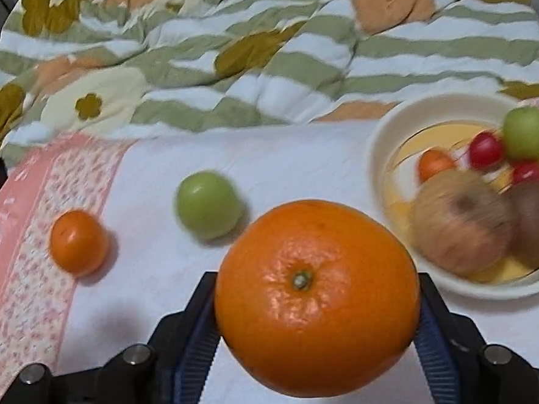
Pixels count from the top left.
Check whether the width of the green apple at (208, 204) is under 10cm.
yes
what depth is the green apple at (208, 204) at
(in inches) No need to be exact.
The camera is 11in from the green apple at (208, 204).
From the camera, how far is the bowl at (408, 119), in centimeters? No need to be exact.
33cm, roughly.
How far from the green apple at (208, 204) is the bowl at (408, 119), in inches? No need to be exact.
Roughly 7in in a straight line.
